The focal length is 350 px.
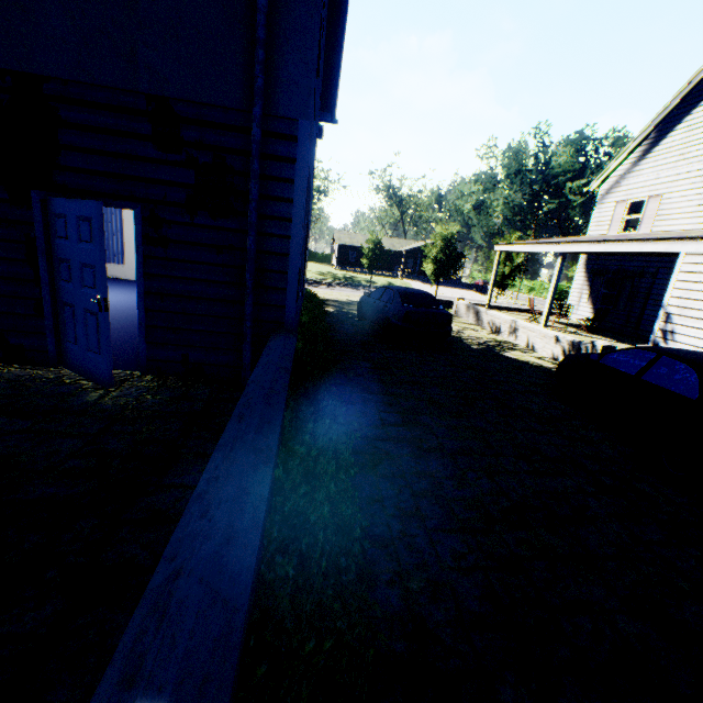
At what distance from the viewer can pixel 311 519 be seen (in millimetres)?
2447

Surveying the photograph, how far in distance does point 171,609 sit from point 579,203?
98.1m

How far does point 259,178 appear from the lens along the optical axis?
176 inches

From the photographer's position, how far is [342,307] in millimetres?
17172

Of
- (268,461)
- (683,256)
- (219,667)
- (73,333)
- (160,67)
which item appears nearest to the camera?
(219,667)

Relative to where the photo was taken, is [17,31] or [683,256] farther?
[683,256]

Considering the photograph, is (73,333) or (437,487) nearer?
(437,487)

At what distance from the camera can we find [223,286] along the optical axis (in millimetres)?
4781

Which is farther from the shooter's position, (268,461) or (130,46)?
(130,46)

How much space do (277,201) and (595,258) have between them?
19678 millimetres

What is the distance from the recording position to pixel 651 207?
50.9 ft

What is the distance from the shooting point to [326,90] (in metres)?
12.5

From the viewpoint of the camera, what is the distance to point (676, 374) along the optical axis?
209 inches

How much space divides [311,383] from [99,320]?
8.90 ft

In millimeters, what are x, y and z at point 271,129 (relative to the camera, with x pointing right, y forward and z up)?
(-981, 4332, 2741)

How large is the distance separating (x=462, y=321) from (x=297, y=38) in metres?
14.9

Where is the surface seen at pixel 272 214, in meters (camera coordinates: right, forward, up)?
(-1.03, 4.60, 1.79)

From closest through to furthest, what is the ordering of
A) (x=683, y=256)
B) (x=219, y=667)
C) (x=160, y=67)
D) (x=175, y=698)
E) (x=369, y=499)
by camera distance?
(x=175, y=698), (x=219, y=667), (x=369, y=499), (x=160, y=67), (x=683, y=256)

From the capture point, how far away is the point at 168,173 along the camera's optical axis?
4.34 meters

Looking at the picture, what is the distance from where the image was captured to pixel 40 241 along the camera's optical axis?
173 inches

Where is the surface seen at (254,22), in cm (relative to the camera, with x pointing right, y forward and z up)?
(-111, 402, 377)

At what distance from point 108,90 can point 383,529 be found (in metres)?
5.70

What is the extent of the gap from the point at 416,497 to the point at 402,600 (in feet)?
4.23
